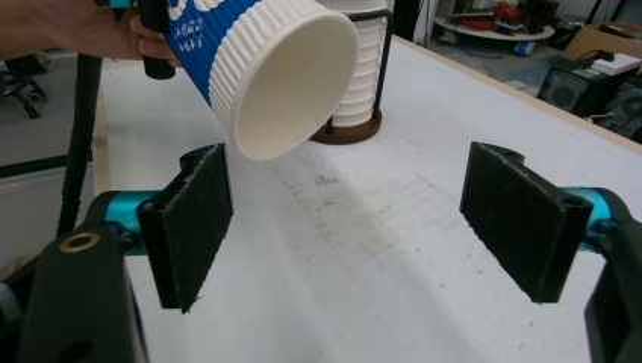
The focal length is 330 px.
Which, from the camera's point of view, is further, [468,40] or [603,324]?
[468,40]

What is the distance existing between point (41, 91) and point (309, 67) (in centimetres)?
226.2

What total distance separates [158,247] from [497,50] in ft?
10.788

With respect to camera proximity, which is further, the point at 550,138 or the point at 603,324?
the point at 550,138

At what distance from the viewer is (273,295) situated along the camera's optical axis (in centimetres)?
21.7

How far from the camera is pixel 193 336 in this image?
19.5cm

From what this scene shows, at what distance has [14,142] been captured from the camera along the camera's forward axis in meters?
1.443

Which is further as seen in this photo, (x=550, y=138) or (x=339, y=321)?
(x=550, y=138)

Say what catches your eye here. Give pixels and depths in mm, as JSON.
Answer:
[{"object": "round holder", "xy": [349, 132], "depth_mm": 355}]

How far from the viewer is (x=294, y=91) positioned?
15.5 centimetres

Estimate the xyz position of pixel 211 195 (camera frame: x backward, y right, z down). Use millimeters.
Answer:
(-94, -31, 4)

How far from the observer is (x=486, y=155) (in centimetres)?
9.7

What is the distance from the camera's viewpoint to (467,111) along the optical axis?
0.424 m

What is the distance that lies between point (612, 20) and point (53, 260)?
3793 millimetres

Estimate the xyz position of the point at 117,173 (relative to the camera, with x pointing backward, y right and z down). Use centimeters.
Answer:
(-31.0, -19.3, -0.7)

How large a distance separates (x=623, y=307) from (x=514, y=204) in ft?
0.100

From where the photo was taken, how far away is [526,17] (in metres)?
2.712

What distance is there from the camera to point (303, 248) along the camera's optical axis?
24.7 cm
